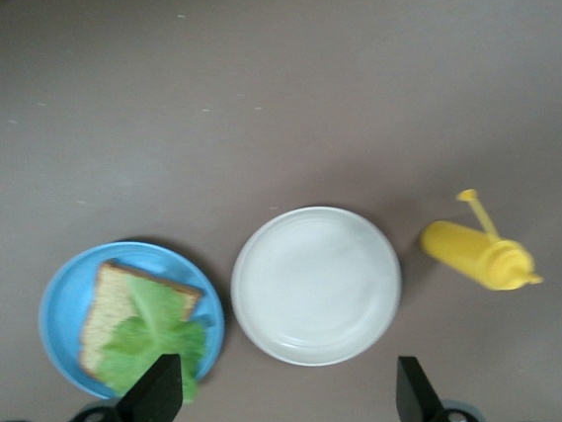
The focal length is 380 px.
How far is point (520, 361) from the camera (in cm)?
53.3
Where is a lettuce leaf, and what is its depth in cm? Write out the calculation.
Location: (152, 334)
Endpoints: (113, 331), (202, 356)
Span in the image = √((202 − 113)² + (356 − 331)²) = 92 px
Real span ≈ 10.5 cm
Distance from the camera = focal length × real span ÷ span in the image = 380 × 10.5 ÷ 92 = 43.4 cm
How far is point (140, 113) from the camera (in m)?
0.423
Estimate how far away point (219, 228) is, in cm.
45.6
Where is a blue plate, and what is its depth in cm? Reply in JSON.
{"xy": [66, 300], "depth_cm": 44.3}
